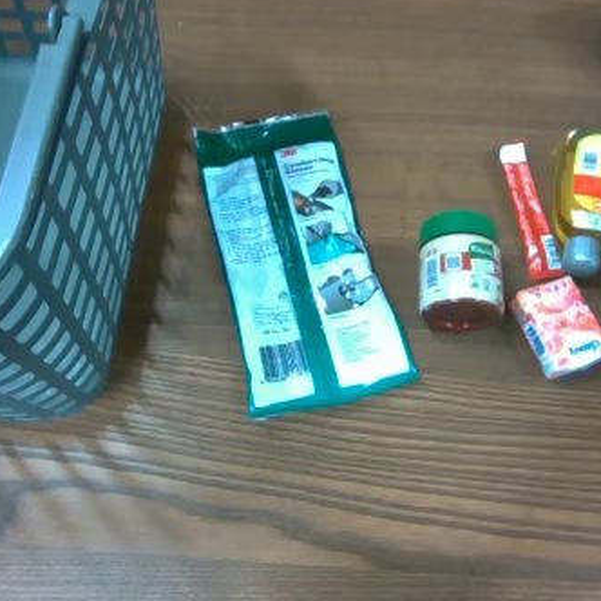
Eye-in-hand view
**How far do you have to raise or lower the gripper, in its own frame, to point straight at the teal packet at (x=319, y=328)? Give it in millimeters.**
down: 181 millimeters

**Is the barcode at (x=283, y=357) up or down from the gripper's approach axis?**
down

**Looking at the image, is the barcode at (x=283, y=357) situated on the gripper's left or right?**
left

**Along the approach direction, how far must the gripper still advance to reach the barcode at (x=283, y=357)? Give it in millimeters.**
approximately 327 millimeters

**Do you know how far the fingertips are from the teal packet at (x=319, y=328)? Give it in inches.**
approximately 15.4 inches

